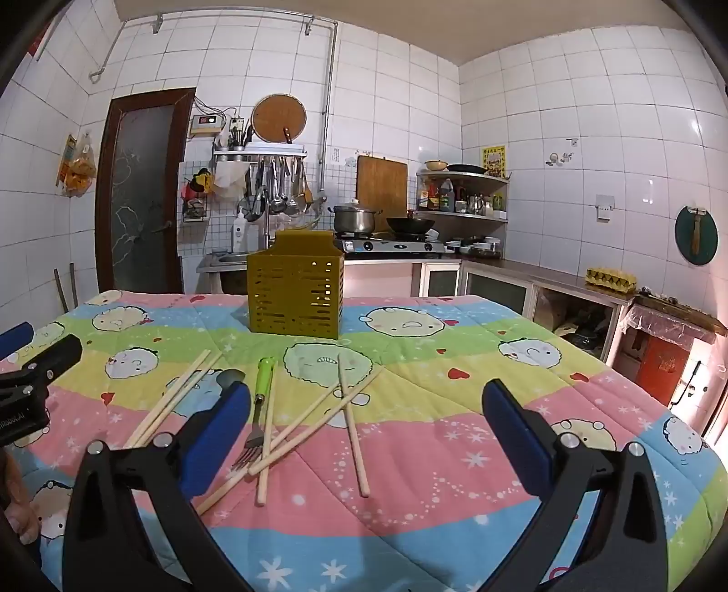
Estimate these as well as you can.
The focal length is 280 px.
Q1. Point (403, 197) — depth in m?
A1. around 2.09 meters

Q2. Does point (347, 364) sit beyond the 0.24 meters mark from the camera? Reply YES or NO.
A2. YES

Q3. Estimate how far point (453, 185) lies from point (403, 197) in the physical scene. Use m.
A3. around 0.44 meters

